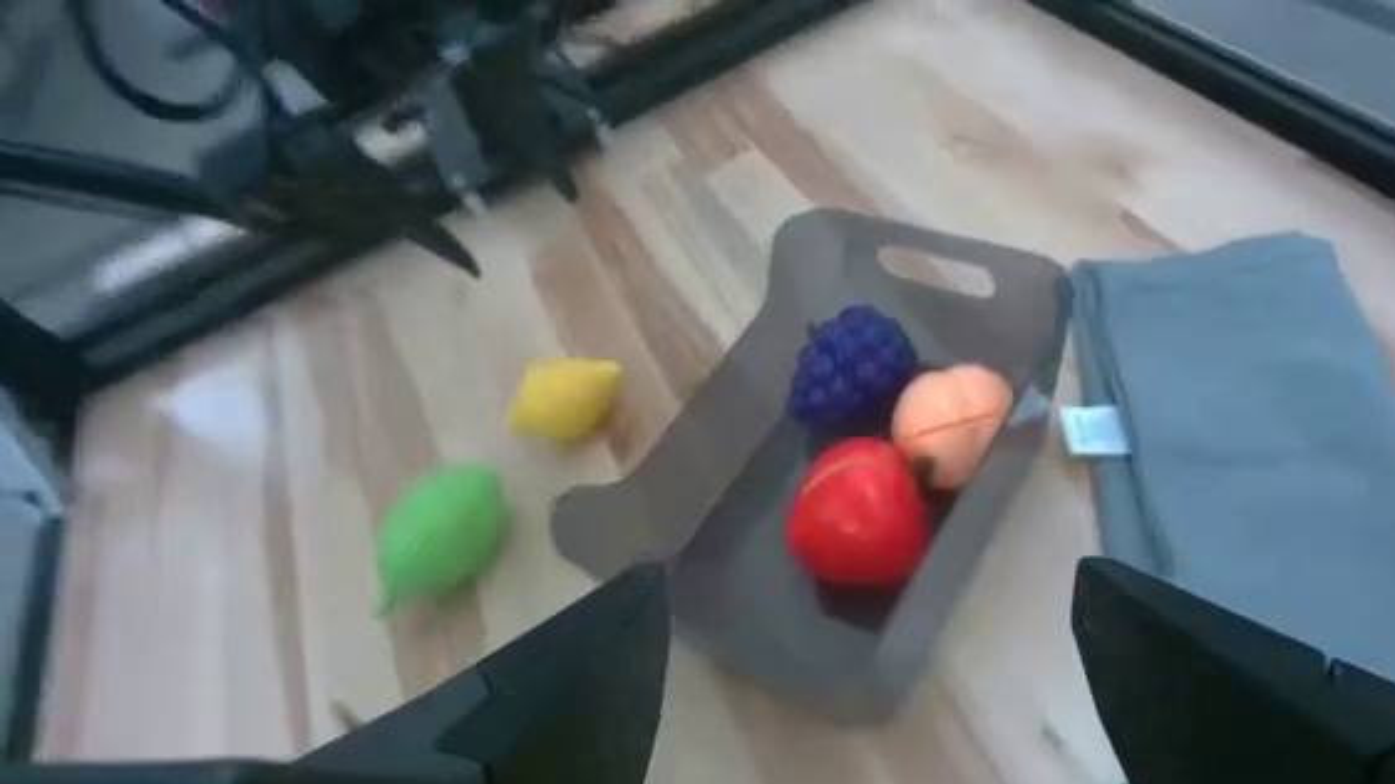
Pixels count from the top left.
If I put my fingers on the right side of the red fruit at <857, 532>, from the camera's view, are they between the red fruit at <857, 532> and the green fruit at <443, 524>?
no

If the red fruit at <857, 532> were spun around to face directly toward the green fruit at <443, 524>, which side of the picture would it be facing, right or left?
left

